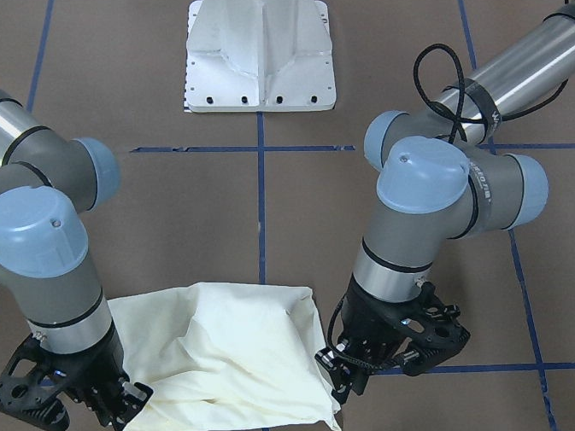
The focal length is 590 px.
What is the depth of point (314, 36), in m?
1.040
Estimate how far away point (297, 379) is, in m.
0.780
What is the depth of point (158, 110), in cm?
102.0
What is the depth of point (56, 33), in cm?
108.2
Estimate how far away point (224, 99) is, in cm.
102.3
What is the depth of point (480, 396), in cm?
83.8
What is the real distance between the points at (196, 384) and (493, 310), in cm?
45.1
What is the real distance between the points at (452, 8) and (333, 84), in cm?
33.0
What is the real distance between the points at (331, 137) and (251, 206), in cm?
19.4
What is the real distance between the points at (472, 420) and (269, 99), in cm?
62.0
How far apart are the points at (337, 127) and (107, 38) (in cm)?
45.9
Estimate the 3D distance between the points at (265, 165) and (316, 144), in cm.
10.1
